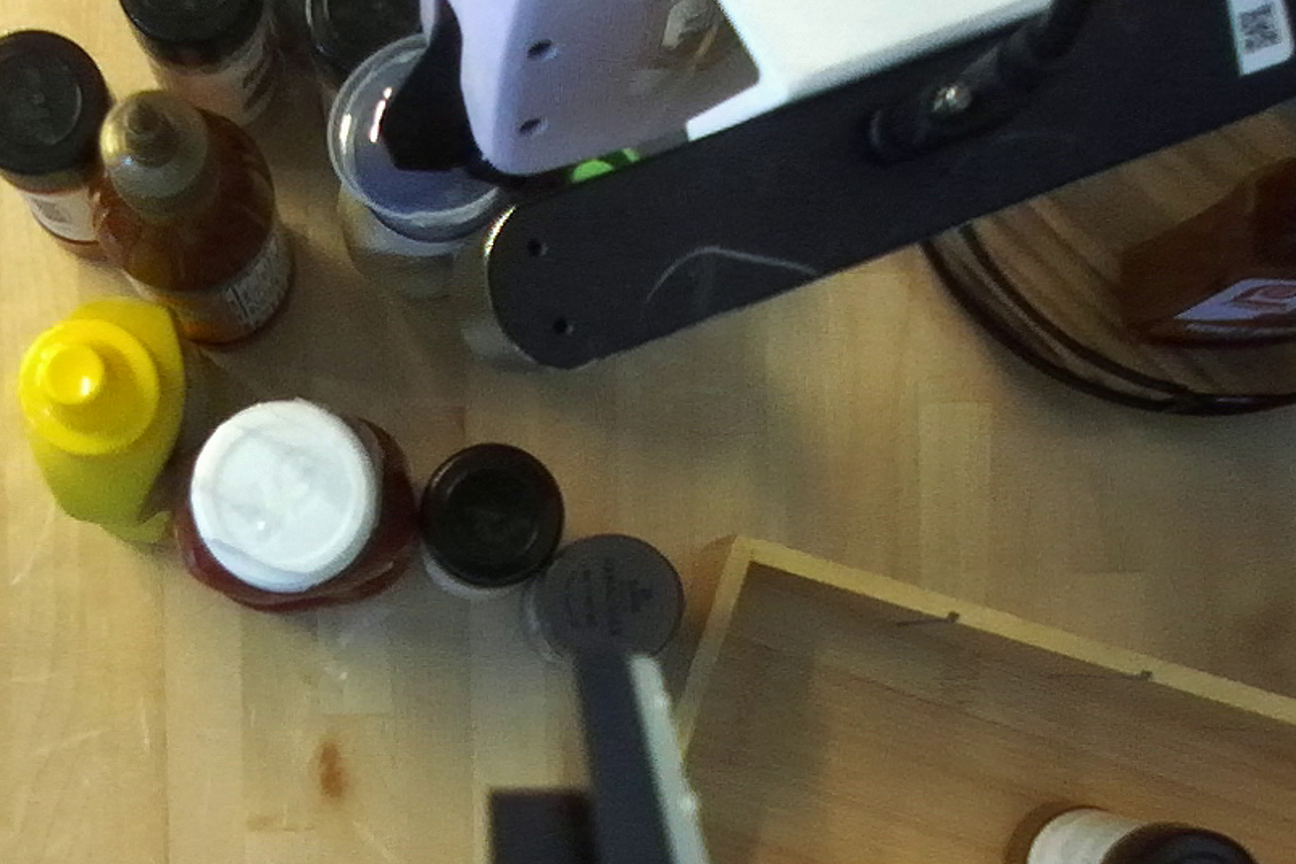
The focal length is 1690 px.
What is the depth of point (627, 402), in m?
0.627
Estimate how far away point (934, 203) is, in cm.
32.7
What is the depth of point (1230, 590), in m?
0.631
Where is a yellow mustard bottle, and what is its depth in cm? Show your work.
Position in the image: (107, 360)
Edge pixels: (22, 405), (180, 427)
Size in pixels = √((180 - 22)² + (427 - 405)²) = 160 px
Physical size ≈ 4.6 cm
Distance = focal length × physical size / size in pixels = 1690 × 4.6 / 160 = 48.6 cm
